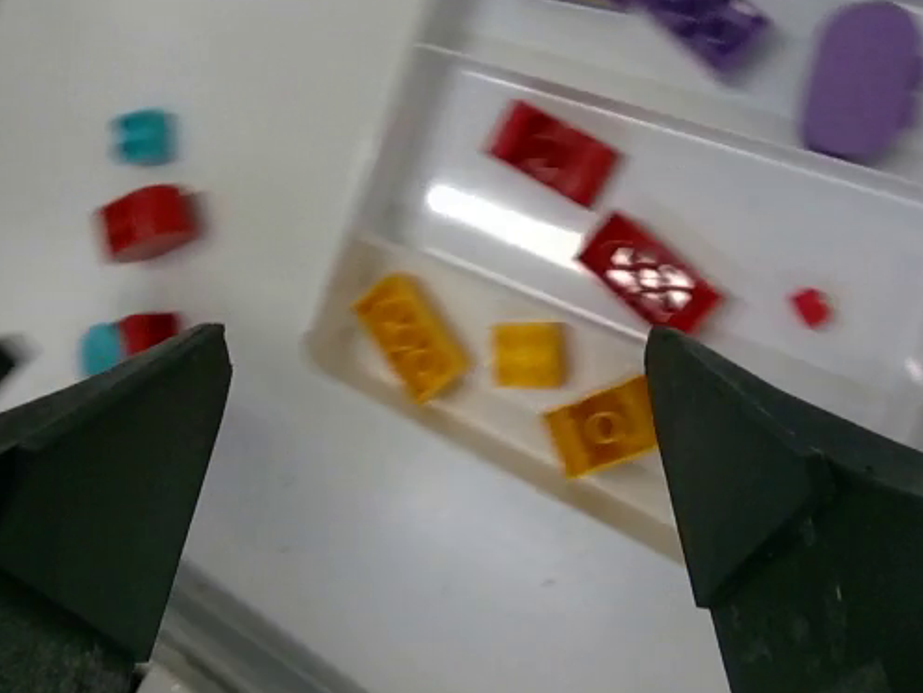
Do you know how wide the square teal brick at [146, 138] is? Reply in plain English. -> The real width of the square teal brick at [146, 138] is roughly 1.5 in.
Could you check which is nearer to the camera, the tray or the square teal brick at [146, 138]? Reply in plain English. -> In the comparison between the tray and the square teal brick at [146, 138], the closer to the camera is the tray.
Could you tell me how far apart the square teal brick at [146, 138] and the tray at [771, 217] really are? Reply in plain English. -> The square teal brick at [146, 138] and the tray at [771, 217] sit about 14.6 in from each other.
